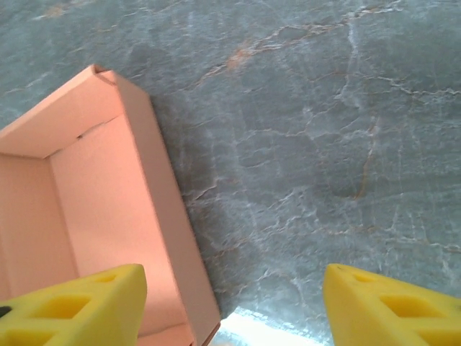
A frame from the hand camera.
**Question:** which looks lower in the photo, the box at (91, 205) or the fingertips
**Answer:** the fingertips

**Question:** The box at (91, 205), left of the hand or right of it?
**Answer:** left

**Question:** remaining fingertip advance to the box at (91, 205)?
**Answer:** 0.099 m

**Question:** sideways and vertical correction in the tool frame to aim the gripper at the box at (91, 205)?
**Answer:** left by 0.101 m and down by 0.036 m

